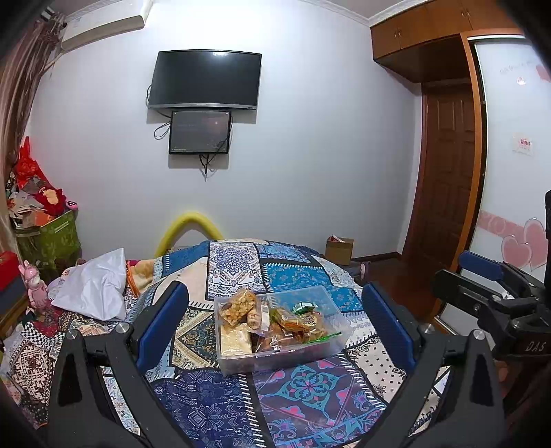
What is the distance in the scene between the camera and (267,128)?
1.38 meters

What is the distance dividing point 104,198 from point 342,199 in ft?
6.23

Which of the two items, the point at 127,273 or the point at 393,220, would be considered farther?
the point at 393,220

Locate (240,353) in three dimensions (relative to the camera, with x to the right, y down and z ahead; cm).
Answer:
(-6.2, 22.5, 31.2)

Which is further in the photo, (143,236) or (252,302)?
(143,236)

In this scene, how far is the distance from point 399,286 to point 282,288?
5.358 ft

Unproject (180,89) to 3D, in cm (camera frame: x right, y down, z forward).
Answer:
(-60.6, -85.1, 105.5)

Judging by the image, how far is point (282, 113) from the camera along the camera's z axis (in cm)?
137.4

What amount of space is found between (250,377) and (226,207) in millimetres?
1260

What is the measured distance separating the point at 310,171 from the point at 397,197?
108.2 cm

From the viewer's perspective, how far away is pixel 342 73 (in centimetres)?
138.6

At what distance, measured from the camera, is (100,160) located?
106.5cm

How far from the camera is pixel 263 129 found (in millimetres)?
1373

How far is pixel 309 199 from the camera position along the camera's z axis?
1.64 metres

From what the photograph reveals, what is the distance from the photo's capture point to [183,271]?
0.61 meters

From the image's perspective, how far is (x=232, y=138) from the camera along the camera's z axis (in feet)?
4.38

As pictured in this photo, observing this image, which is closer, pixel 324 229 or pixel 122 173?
pixel 122 173

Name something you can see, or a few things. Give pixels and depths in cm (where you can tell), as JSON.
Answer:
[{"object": "white cloth", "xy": [96, 283]}, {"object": "small green packet", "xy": [305, 307], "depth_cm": 42.2}, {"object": "bedspread", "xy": [293, 396], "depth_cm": 27.0}, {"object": "cardboard box", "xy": [339, 250], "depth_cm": 149.6}, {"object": "pale yellow block", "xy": [236, 339], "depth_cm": 33.6}, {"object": "wooden door", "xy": [448, 172], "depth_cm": 144.6}]
